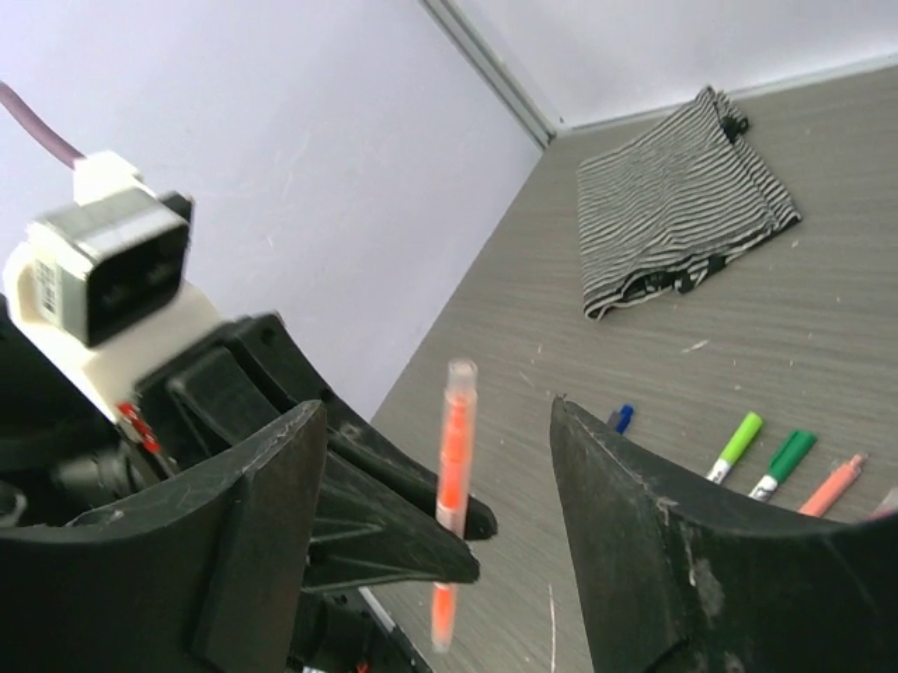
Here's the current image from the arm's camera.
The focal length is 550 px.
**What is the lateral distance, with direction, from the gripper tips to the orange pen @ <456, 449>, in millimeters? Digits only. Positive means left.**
-7

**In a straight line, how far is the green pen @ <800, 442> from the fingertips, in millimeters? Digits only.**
345

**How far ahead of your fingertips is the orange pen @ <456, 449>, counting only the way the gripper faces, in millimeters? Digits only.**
8

